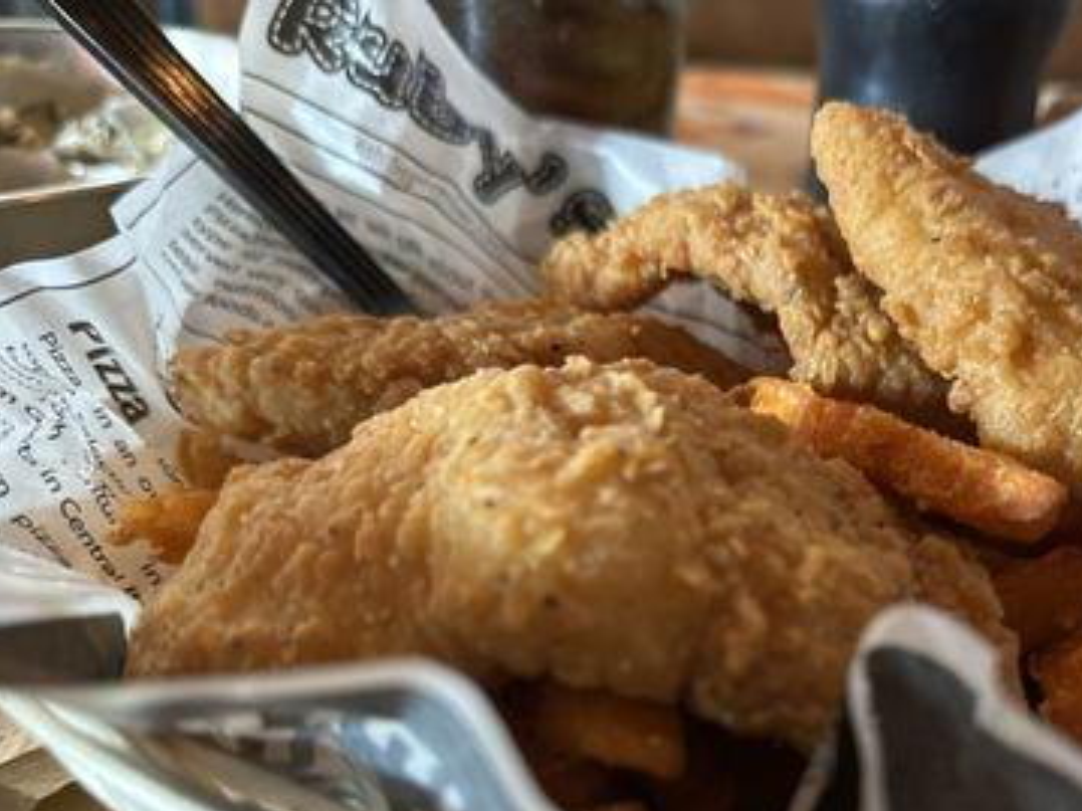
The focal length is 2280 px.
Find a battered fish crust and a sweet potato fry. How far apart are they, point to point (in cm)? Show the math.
Battered fish crust: pixel (565, 553), depth: about 30.5 cm
Sweet potato fry: pixel (917, 462), depth: about 36.7 cm
Difference across the image: about 5.4 cm
Depth difference = 36.7 - 30.5 = 6.2 cm
Straight-line distance = sqrt(difference across the image^2 + depth difference^2) = sqrt(5.4^2 + 6.2^2) = 8.2 cm
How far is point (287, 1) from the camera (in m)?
0.485
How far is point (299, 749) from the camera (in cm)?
30.6
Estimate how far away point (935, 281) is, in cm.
38.7
